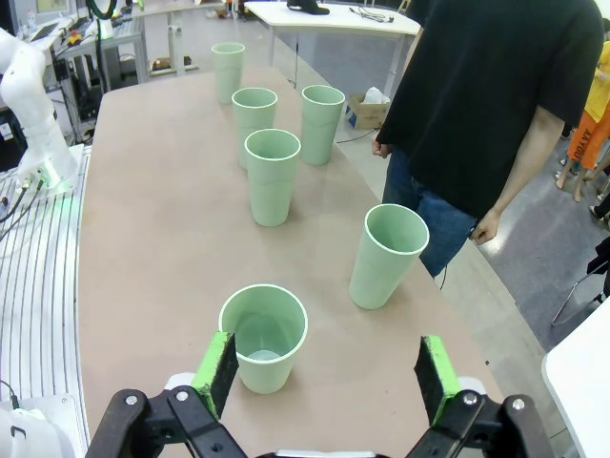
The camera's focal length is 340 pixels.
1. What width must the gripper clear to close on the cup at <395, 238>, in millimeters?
75 mm
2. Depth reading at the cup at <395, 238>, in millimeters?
484 mm
